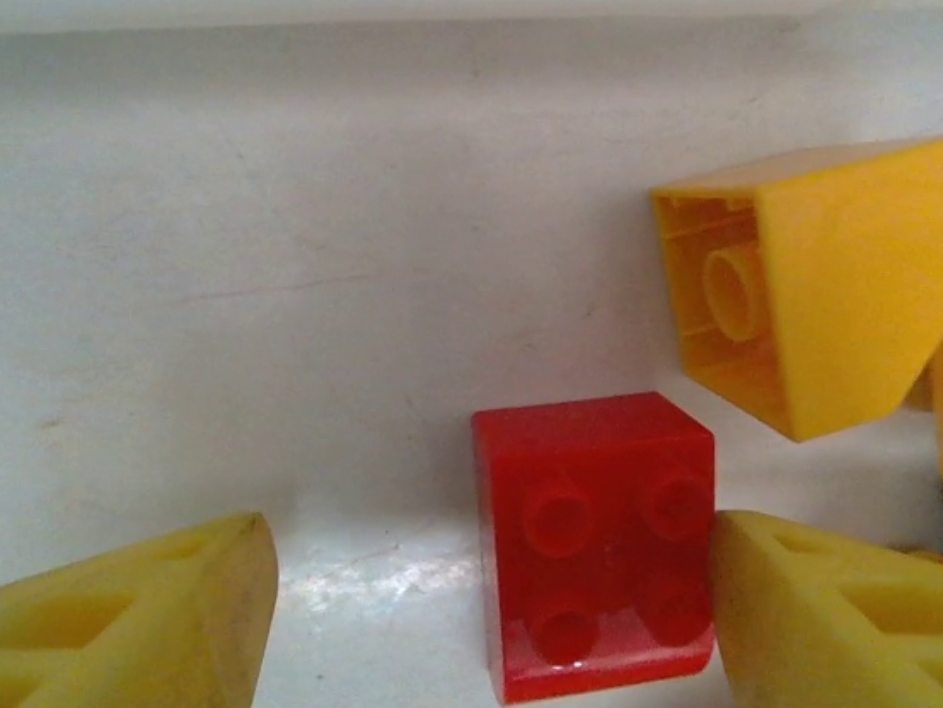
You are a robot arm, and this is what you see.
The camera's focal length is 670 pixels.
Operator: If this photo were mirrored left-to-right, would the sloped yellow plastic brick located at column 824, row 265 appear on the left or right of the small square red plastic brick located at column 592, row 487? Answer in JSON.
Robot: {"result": "left"}
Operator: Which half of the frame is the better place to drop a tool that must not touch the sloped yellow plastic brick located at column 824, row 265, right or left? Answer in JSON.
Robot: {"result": "left"}
